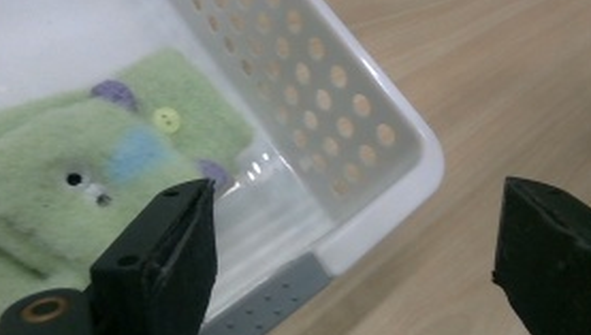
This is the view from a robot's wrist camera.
Does the white basket at (372, 133) sit beyond the 36 centimeters mark from the camera?
[A] Yes [B] No
B
Given pixel (94, 144) and pixel (227, 165), return the one closer to the camera.
[A] pixel (94, 144) [B] pixel (227, 165)
A
I need the actual distance from the white basket at (372, 133) to pixel (227, 165), not the on-screen one.
[A] 6 centimeters [B] 10 centimeters
A
distance pixel (94, 144) and pixel (557, 118)
[A] 30 centimeters [B] 58 centimeters
A
